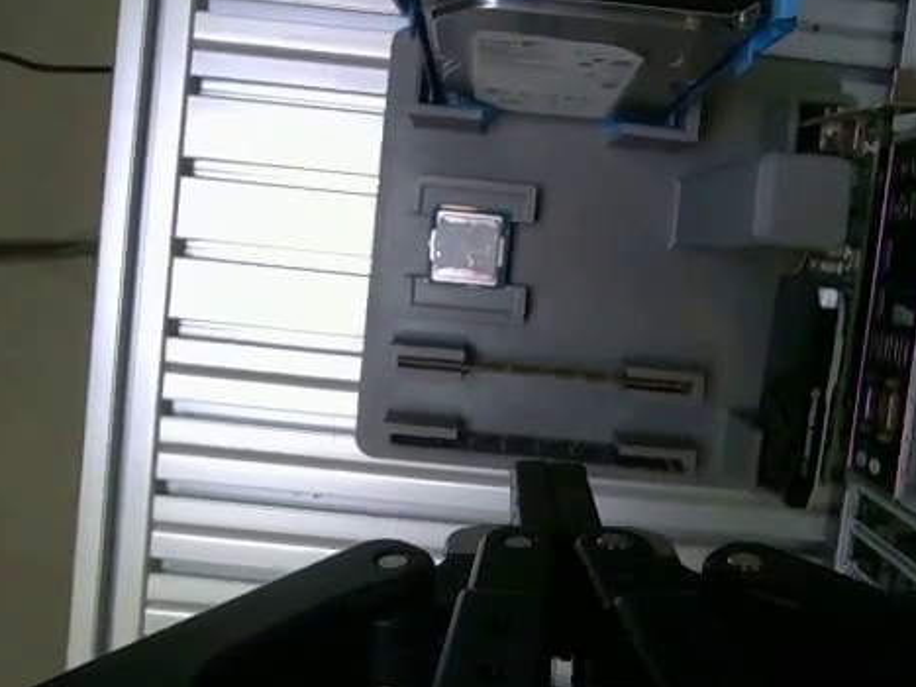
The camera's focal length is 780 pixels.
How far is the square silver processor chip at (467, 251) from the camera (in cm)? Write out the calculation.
True size ≈ 3.5 cm
Endpoints: (464, 285), (472, 209)
Size in the image = √((472 - 464)² + (285 - 209)²) = 76 px
Distance = focal length × true size / size in the image = 780 × 3.5 / 76 = 35.9 cm
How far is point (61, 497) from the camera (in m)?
1.194
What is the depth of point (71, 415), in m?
1.188
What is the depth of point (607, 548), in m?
0.119
